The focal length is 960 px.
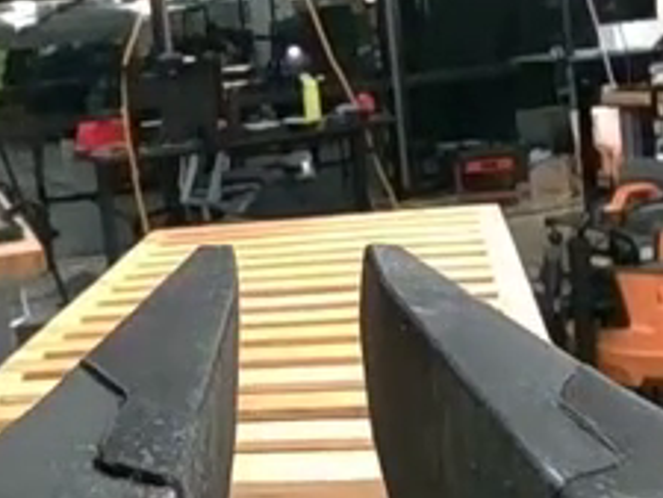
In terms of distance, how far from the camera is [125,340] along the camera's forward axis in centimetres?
7.9

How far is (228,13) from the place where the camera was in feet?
16.355

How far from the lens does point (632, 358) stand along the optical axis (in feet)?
10.197

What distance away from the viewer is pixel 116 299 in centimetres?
55.4

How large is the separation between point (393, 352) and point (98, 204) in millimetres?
4708

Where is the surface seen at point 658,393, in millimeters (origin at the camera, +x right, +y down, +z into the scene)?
(984, 429, 3114)

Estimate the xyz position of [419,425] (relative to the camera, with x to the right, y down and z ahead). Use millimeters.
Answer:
(7, 15, 88)

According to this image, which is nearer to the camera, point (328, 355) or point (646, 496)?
point (646, 496)

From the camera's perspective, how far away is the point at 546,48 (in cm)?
554.5

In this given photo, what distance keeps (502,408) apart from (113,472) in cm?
2.8

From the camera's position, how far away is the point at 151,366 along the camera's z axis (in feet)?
0.249

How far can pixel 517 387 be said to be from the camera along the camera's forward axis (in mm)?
75

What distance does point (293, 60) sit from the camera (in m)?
5.083

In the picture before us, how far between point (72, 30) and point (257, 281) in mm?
4506

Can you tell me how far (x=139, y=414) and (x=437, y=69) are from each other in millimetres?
5431

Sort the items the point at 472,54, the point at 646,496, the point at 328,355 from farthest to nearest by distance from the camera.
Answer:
the point at 472,54 > the point at 328,355 > the point at 646,496
